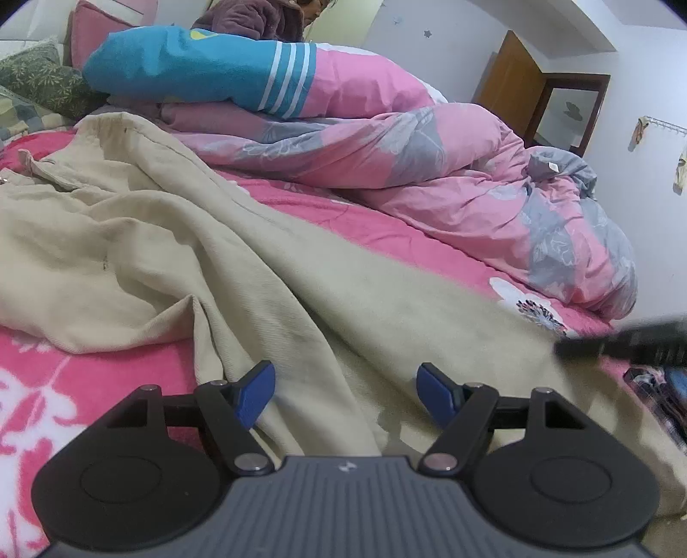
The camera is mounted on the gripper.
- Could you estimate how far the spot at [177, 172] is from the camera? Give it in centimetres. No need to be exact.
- 24 cm
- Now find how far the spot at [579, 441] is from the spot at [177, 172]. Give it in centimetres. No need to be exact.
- 31 cm
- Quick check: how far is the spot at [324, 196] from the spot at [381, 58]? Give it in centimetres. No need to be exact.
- 37 cm
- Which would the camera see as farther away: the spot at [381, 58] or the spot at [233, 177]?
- the spot at [381, 58]
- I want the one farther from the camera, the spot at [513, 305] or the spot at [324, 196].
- the spot at [324, 196]
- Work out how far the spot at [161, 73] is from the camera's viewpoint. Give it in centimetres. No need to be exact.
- 37 cm
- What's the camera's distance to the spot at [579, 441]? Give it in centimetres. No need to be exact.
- 6 cm
